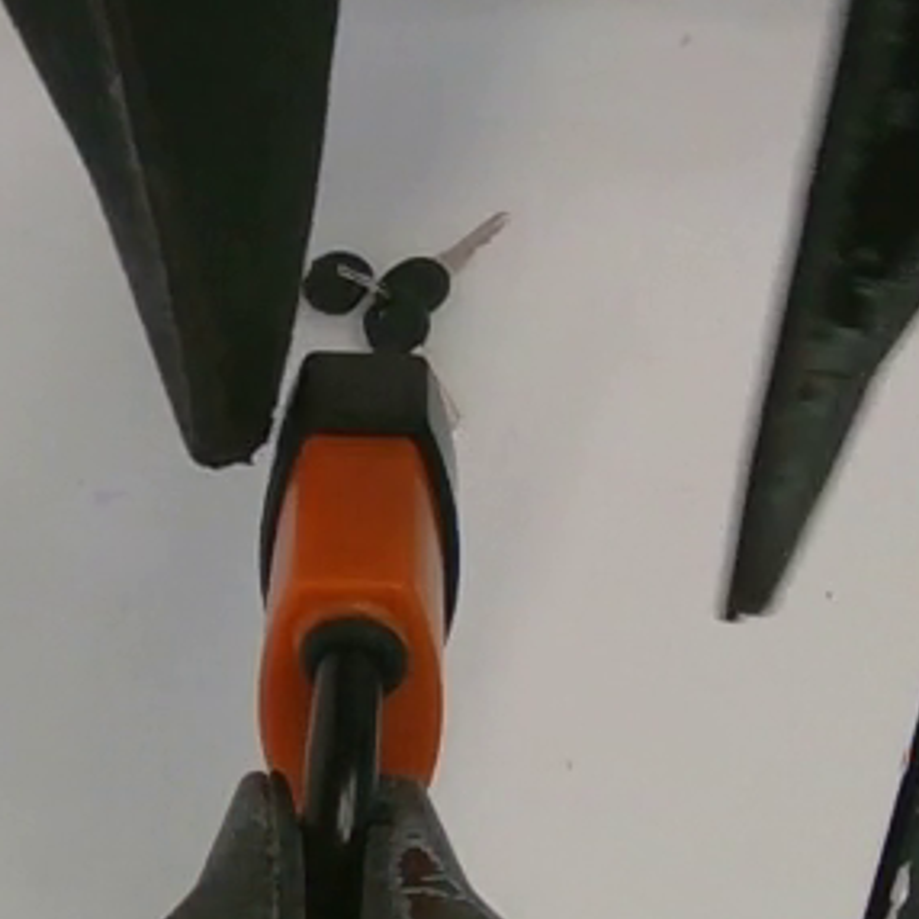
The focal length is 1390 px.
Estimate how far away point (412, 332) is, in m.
0.449
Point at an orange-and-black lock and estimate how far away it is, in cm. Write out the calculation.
Position in the image: (364, 570)
Opposite edges: (262, 670), (442, 674)
Apparent size = sqrt((442 - 262)^2 + (674 - 670)^2) = 180 px
Actual size ≈ 1.8 cm
Depth = focal length * actual size / apparent size = 1390 * 1.8 / 180 = 13.9 cm
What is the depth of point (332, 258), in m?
0.470
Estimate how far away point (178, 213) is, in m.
0.131
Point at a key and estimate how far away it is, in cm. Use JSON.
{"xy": [422, 281], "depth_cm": 45.5}
